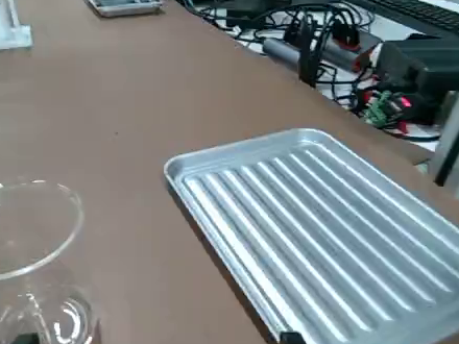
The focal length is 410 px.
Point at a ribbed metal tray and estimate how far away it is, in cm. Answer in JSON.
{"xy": [341, 259], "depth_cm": 32.5}
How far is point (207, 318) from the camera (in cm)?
28.1
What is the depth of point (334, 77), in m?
0.61
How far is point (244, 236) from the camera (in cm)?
34.4
